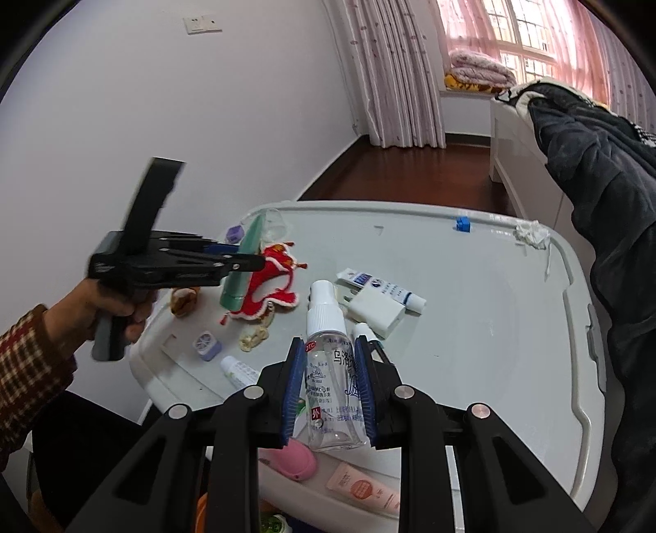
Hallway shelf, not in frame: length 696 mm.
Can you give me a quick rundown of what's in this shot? A gripper is around a clear bottle at a white table strewn with tubes and small items, while a person on the left holds another handheld gripper and a curtained window is in the background.
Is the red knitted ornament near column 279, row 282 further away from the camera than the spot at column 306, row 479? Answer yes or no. yes
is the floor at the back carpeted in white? No, it's dark reddish-brown.
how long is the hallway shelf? The hallway shelf is 696 mm long.
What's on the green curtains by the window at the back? They're pink and whitish, not green.
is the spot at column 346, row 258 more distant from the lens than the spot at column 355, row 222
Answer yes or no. no
